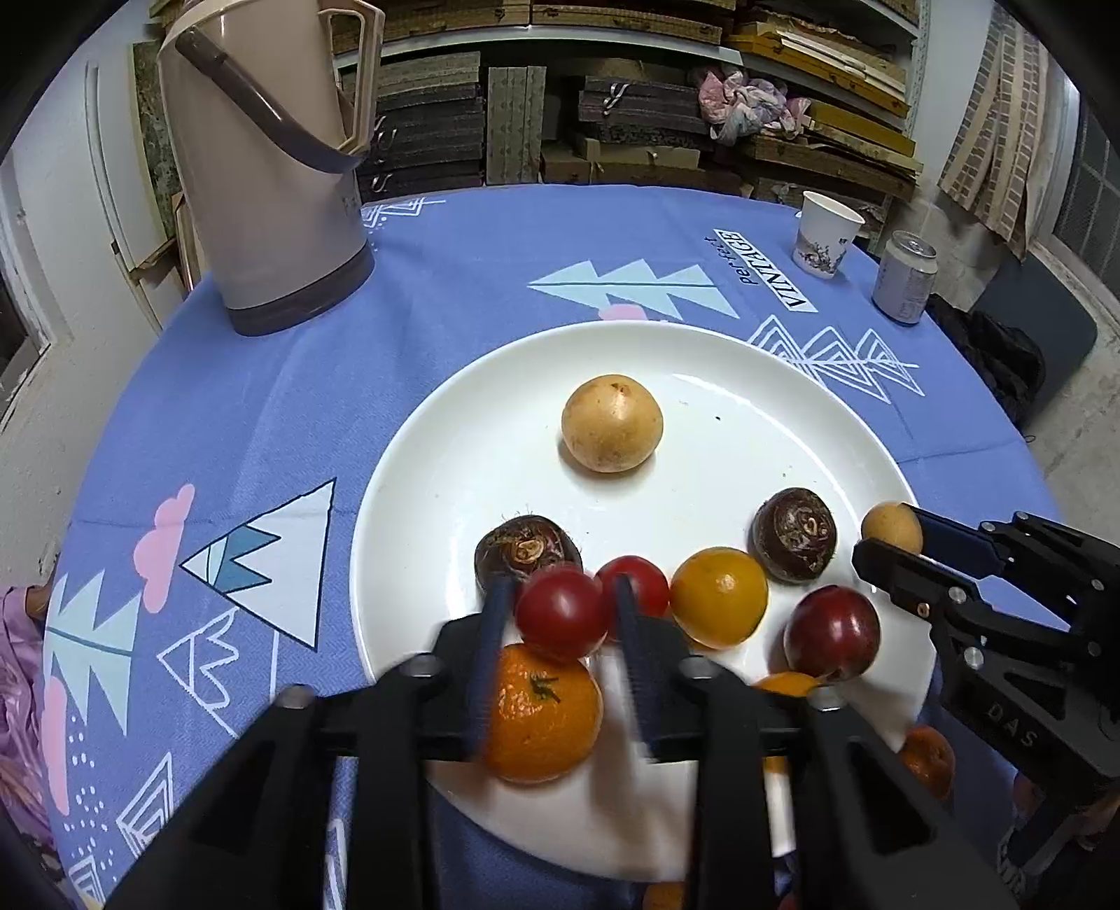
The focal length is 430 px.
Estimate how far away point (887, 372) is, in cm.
28.0
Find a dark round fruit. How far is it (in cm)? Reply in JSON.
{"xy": [791, 529], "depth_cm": 16.3}
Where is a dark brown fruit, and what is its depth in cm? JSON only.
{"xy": [523, 544], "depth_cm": 15.6}
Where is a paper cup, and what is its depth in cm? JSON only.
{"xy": [830, 225], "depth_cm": 32.0}
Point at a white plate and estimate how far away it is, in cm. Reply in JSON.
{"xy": [752, 428], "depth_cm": 22.3}
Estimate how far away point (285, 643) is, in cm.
15.6
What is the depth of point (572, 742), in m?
0.11
